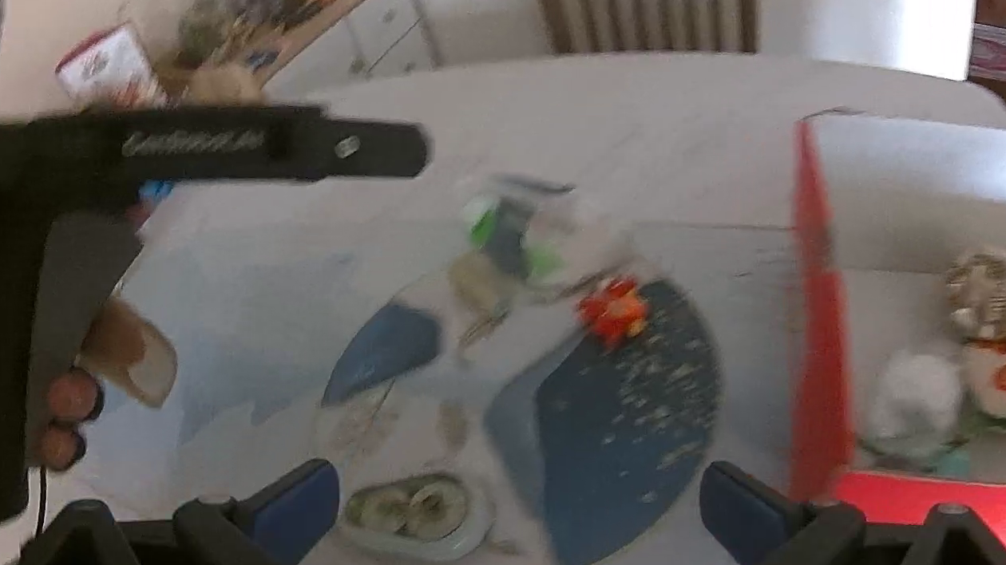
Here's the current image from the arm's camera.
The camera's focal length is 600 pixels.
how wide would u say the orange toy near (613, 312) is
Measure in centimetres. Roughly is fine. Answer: About 4 cm
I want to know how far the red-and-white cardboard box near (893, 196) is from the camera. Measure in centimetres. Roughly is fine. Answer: About 29 cm
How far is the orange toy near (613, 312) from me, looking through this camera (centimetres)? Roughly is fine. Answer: About 35 cm
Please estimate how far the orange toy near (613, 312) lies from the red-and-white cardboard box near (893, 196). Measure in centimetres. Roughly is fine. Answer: About 18 cm
